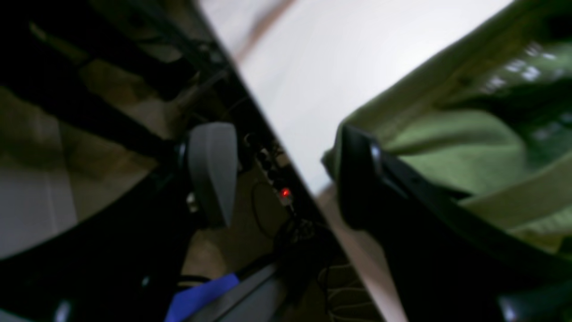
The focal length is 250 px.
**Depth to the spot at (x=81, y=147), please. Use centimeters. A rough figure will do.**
approx. 126cm

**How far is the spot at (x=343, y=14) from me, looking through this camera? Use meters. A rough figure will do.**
approx. 0.18m

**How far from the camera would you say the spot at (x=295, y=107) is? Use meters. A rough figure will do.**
approx. 0.17m

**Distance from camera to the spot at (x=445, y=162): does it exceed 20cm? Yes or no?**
no

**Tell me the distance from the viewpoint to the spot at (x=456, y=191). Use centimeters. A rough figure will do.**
approx. 13cm

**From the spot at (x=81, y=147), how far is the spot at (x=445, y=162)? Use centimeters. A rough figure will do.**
approx. 161cm

